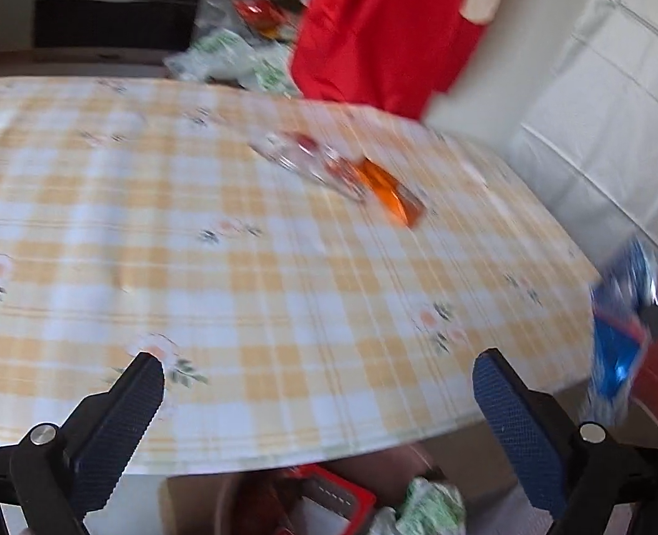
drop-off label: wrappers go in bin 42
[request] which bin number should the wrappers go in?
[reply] bin 42
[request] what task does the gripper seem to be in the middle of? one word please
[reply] tidying
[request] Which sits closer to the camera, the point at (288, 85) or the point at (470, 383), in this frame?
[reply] point at (470, 383)
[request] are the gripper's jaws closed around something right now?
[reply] no, the jaws are open with nothing between them.
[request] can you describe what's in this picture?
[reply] an open black gripper faces a table with a yellow and white checked floral cloth, where a shiny clear and orange wrapper lies near the far side, with more bags and wrappers around the table.
